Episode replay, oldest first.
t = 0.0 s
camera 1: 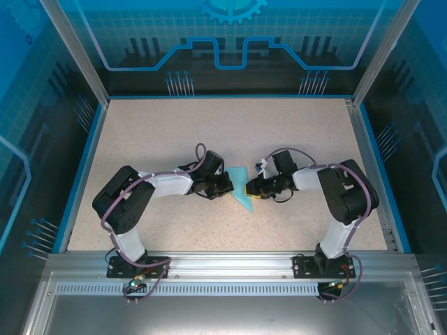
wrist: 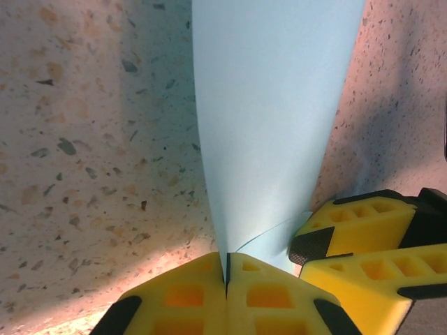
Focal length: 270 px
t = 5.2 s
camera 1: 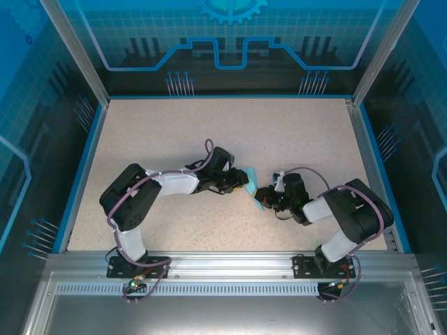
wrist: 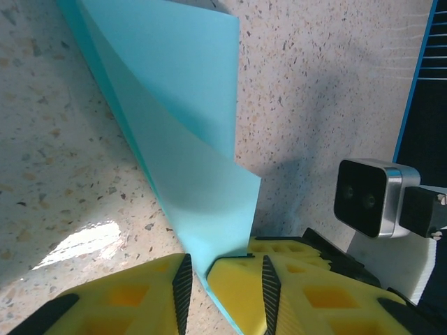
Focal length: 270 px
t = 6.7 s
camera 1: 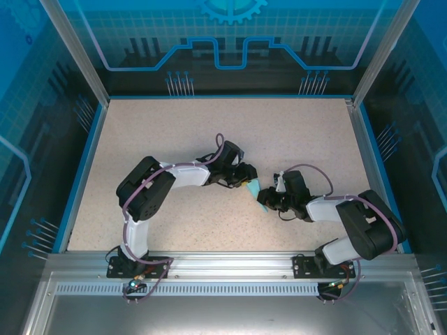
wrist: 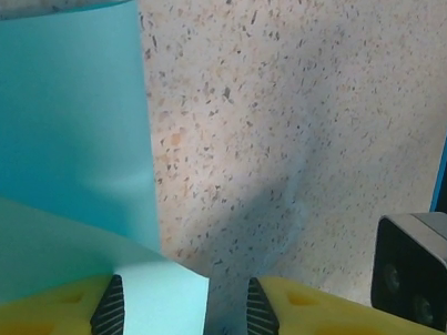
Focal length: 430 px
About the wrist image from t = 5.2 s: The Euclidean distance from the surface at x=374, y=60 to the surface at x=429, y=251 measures 21.8 cm.
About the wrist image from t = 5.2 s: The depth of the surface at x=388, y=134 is 40.6 cm.
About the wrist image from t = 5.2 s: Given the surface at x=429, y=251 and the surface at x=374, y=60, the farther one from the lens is the surface at x=374, y=60.
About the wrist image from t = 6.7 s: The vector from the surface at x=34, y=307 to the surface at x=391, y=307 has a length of 12.7 cm.
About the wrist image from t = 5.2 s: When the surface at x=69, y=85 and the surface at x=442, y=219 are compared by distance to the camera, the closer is the surface at x=69, y=85.
